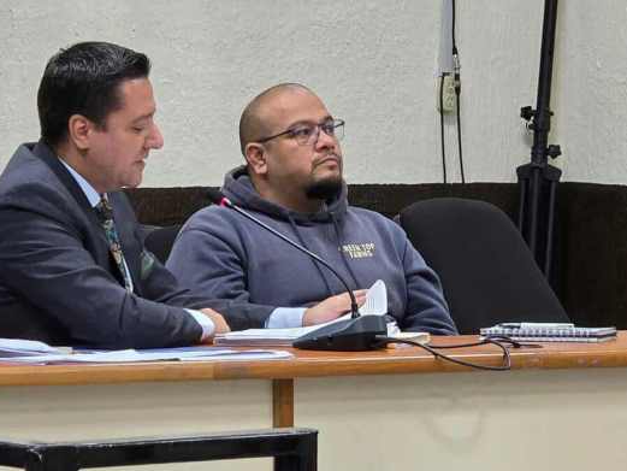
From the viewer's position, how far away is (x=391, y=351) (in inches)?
164

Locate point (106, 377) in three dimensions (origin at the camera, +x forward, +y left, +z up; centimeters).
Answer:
(357, 28, -19)

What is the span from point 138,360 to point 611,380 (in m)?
0.84

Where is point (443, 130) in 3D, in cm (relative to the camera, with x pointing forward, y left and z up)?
(812, -39, 32)

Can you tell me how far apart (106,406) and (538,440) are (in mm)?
791

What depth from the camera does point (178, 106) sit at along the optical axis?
7.45 m

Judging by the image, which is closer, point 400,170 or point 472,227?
point 472,227

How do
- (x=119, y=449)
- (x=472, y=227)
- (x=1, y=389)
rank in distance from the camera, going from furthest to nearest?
(x=472, y=227), (x=1, y=389), (x=119, y=449)

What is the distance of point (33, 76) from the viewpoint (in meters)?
7.13

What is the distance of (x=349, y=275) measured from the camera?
588cm

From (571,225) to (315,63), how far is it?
107 cm

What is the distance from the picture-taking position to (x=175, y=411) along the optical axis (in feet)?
12.1

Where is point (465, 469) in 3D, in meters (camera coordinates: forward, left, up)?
(4.03, -0.23, -0.35)

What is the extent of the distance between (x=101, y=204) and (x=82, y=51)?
288 millimetres

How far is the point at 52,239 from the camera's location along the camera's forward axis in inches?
182

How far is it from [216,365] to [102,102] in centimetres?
138

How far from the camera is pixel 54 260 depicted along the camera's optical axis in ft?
15.1

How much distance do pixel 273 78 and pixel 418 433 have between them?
375 centimetres

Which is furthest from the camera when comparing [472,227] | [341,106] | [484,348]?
[341,106]

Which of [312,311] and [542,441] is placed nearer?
[542,441]

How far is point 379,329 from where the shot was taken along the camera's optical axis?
165 inches

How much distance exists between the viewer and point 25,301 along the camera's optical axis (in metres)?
4.71

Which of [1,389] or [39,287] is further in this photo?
[39,287]
